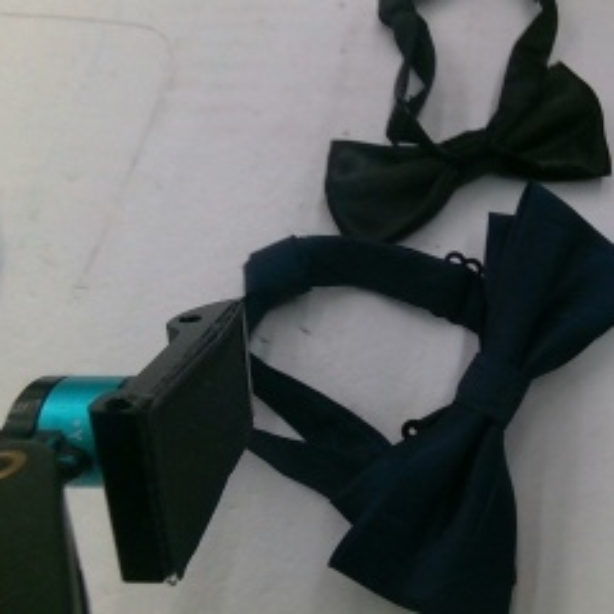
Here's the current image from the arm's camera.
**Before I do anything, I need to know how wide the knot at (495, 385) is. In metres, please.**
Looks like 0.017 metres.

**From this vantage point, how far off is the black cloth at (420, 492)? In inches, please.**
The depth is 5.7 inches.

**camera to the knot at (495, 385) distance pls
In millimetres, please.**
152 millimetres.

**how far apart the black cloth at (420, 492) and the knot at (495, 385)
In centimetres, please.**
Straight line: 3.5 centimetres.

